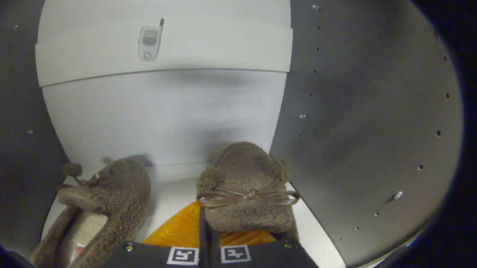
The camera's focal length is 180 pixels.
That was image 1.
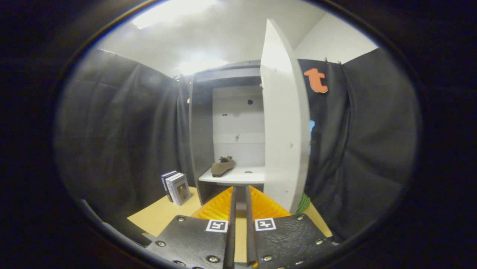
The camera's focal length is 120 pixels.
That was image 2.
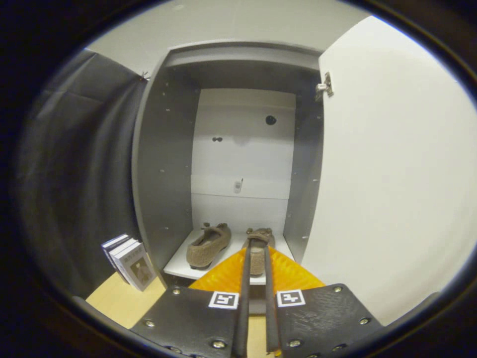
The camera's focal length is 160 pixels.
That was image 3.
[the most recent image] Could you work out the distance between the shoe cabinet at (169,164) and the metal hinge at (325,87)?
44.2 cm

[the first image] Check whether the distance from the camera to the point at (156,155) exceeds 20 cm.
yes

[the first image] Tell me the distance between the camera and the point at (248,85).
23.2 cm

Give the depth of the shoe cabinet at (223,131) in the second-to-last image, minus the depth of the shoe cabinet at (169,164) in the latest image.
34.4 cm

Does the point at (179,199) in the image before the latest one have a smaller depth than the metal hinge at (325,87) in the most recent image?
no

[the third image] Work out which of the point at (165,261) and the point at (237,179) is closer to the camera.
the point at (165,261)

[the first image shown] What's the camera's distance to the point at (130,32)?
14.2 cm

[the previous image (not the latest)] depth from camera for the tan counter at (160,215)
51.1 cm

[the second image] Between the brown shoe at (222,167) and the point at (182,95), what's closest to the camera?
the brown shoe at (222,167)

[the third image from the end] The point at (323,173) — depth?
19.5 cm

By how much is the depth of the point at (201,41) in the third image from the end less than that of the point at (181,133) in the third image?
28.7 cm

